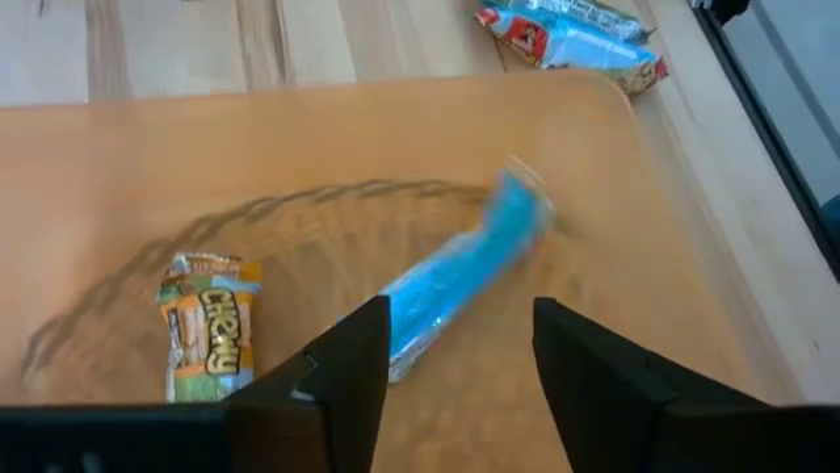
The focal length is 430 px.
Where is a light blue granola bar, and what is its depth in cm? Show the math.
Position in the image: (462, 279)
Opposite edges: (436, 251), (479, 294)
Apparent size = √((479 − 436)² + (294 − 251)²) = 61 px
Real size ≈ 2.6 cm
Depth = focal length × real size / apparent size = 430 × 2.6 / 61 = 18.3 cm
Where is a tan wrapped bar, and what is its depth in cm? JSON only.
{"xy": [204, 322], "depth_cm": 15.5}
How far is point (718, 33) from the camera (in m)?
0.323
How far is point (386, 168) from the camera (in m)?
0.213
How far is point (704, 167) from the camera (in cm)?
27.5
